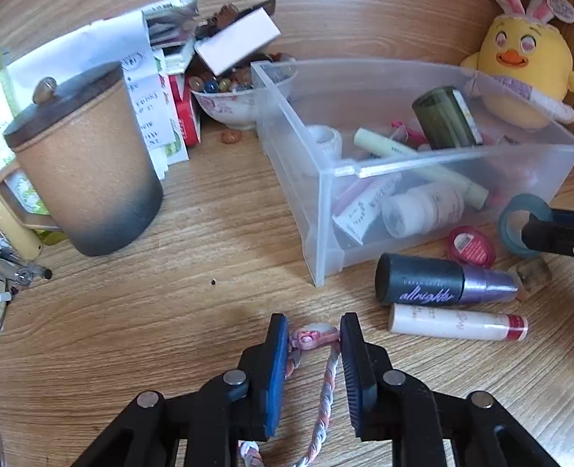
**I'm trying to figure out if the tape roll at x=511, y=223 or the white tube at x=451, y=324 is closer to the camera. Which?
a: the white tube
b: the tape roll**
a

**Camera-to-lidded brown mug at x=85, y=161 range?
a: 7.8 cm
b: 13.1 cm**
b

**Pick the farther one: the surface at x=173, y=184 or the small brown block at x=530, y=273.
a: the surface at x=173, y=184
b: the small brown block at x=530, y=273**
a

